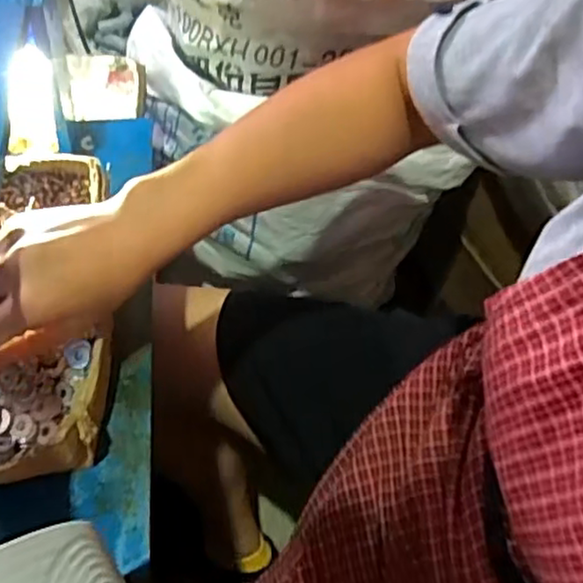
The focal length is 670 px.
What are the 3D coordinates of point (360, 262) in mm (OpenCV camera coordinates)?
(79, -41, 840)

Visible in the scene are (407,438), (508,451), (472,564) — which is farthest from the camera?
(407,438)

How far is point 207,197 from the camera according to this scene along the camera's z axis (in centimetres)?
40.8

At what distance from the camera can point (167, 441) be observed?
2.702ft

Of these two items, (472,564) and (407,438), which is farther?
(407,438)

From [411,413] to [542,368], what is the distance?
0.245 metres

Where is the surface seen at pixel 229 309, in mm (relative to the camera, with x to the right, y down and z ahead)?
(-65, 14, 676)

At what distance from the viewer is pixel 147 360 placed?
1.533ft

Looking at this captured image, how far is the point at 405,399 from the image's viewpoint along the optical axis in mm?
559

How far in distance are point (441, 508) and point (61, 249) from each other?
303 millimetres

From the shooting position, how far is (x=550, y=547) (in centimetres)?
34.0

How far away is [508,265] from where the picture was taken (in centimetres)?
94.4

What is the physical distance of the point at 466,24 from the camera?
0.379 metres

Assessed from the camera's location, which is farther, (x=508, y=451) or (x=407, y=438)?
(x=407, y=438)

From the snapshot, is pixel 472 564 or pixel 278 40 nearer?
pixel 472 564

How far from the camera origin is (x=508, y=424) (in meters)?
0.355

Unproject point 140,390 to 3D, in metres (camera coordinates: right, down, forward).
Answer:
(-0.104, 0.064, 0.459)

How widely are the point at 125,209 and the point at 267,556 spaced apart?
0.721 meters

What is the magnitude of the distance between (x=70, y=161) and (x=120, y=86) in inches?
6.28

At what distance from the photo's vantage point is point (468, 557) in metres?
0.472

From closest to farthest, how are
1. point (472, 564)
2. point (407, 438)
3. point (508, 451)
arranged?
point (508, 451) < point (472, 564) < point (407, 438)

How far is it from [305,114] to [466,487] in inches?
10.39

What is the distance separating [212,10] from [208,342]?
1.029 ft
